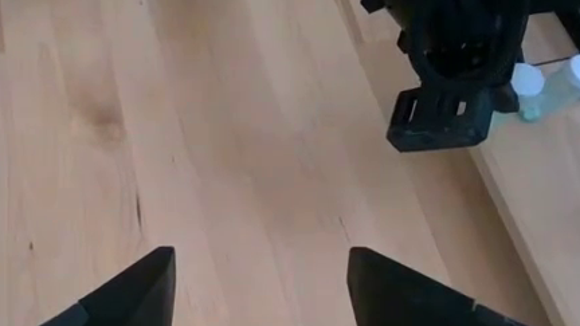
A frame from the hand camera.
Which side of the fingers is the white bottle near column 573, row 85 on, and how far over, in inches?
Right: 9.5 in
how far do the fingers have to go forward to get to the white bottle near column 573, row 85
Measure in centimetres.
Roughly 22.9 cm
